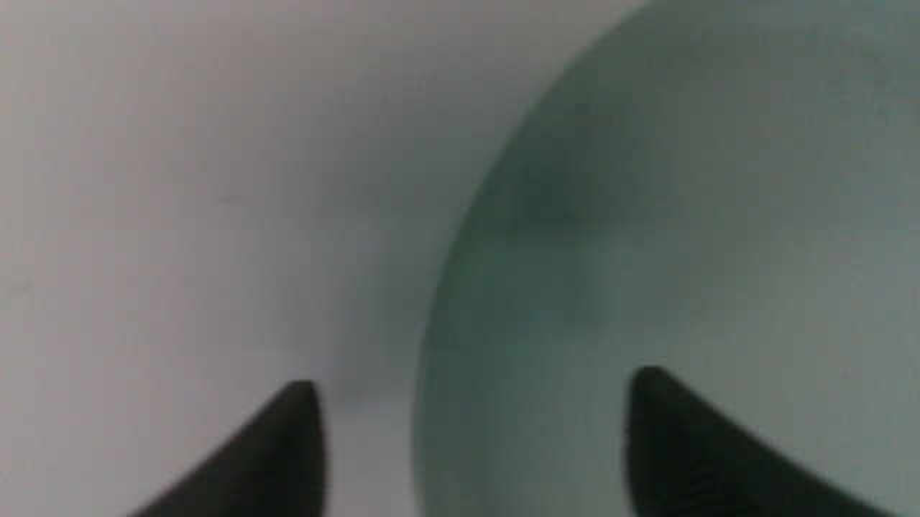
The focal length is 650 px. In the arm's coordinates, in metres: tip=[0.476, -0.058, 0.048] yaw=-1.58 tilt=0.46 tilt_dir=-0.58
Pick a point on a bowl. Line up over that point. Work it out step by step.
Bowl: pixel (690, 229)
Where the gripper would land: (462, 398)
Error right in the picture ≈ 0.056 m
Error up in the picture ≈ 0.034 m
Picture right, in the arm's axes = (cos(yaw), sin(yaw)) = (cos(-1.58), sin(-1.58)) = (-0.009, -1.000)
Picture up, in the arm's axes = (-sin(yaw), cos(yaw)) = (1.000, -0.009)
Move = error right × picture right + error up × picture up = 0.056 × (-0.009, -1.000) + 0.034 × (1.000, -0.009) = (0.033, -0.056) m
Goal = tip + move = (0.476, -0.058) + (0.033, -0.056) = (0.509, -0.114) m
Distance to move = √(0.033² + (-0.056)²) = 0.065 m
Lined up before the move (within 0.02 m)? 0.065 ≥ 0.02, so no
